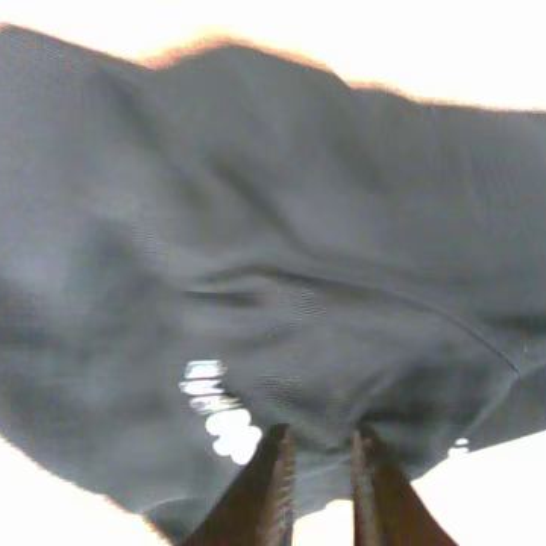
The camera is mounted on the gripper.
Distance from the fingertips to the dark garment seen at 449,272: 14.7 centimetres.
